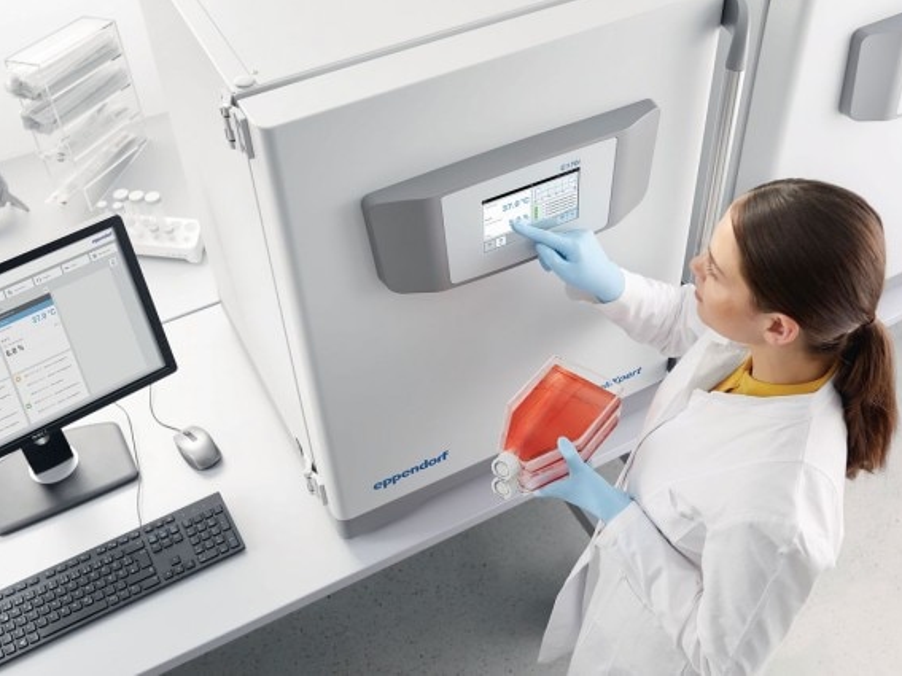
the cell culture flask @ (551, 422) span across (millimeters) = 132
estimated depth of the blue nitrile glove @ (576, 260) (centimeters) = 205.0
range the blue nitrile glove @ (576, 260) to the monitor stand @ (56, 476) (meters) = 0.875
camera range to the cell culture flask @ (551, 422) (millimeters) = 2148
